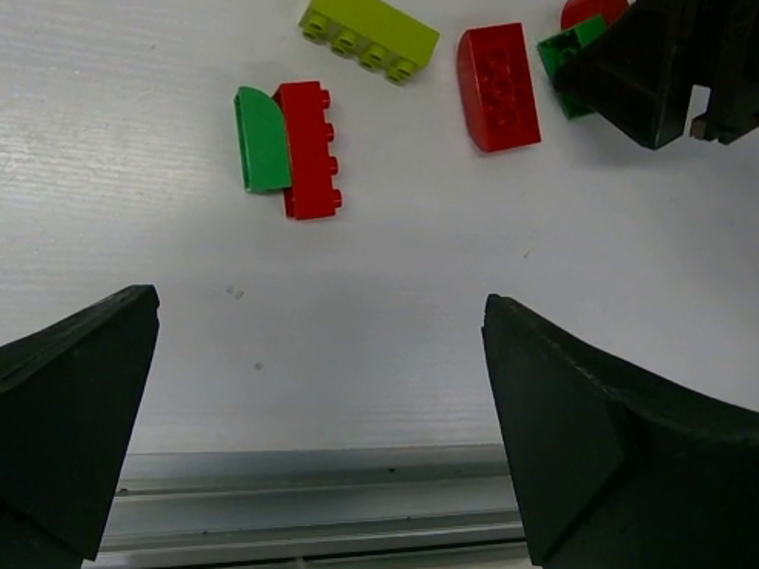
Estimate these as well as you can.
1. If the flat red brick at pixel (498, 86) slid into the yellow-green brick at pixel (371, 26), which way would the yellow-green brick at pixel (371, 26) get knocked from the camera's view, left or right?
Left
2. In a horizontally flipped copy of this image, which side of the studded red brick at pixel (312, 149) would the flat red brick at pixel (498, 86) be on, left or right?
Left
